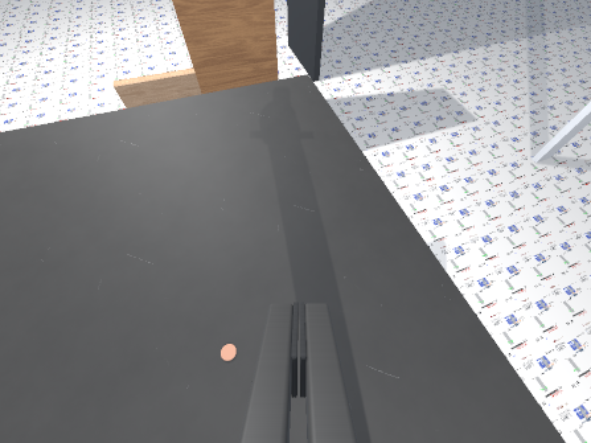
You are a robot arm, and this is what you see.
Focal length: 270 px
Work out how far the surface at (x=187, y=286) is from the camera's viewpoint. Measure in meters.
Approx. 0.427m.
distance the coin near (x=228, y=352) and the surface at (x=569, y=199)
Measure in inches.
Approx. 69.6in.
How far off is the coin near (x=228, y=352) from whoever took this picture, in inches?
Approx. 14.7in.
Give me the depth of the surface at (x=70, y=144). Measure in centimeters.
Approx. 59.5cm.
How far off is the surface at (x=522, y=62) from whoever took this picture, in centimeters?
Approx. 198.4cm.
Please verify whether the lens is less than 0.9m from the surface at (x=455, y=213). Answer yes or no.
No.
